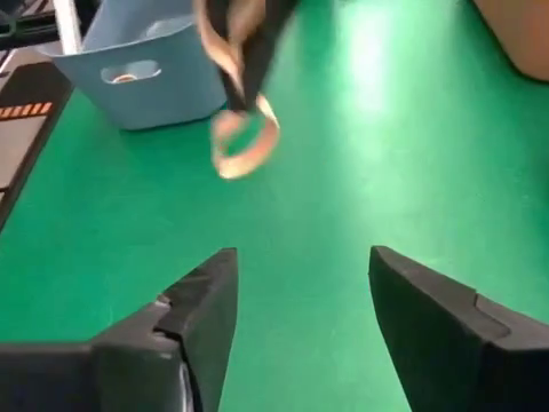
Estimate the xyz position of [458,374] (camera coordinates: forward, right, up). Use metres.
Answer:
(0.065, 0.032, -0.029)

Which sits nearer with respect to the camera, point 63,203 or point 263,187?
point 263,187

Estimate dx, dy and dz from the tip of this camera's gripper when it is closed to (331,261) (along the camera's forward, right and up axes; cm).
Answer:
(20.2, 3.9, -2.8)

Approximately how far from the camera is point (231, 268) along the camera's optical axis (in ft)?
0.304

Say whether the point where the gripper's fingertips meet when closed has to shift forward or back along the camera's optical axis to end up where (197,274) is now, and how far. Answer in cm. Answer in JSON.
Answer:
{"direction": "back", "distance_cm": 2.6}

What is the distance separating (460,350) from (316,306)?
23.5 centimetres

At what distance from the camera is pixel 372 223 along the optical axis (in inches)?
12.75

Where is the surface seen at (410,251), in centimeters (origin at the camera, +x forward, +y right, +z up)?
(30.4, 11.0, -3.7)

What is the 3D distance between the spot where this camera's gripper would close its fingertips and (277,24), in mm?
129

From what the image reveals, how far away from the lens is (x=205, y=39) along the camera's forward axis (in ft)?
0.573

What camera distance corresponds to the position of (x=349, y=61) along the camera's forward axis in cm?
44.9

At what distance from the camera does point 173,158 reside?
1.352 ft

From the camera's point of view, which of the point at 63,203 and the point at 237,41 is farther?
the point at 63,203

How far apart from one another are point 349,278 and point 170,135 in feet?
0.872

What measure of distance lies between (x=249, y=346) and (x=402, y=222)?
162 millimetres

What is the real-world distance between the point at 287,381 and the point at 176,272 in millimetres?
134

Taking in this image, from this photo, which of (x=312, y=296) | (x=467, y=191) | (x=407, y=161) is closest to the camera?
(x=312, y=296)

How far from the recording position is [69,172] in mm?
430

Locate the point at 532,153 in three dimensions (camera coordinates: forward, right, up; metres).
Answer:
(0.334, 0.230, 0.046)

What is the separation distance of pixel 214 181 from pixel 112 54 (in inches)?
6.01

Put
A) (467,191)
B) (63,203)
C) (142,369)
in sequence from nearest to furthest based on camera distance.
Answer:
(142,369) → (467,191) → (63,203)

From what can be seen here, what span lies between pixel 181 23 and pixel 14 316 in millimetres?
450

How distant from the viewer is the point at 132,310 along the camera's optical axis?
0.317m

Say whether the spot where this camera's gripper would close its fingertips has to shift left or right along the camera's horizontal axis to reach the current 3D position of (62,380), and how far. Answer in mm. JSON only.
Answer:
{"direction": "left", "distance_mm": 28}

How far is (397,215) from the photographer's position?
324mm

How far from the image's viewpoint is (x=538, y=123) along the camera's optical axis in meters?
0.351

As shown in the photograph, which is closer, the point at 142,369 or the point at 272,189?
the point at 142,369
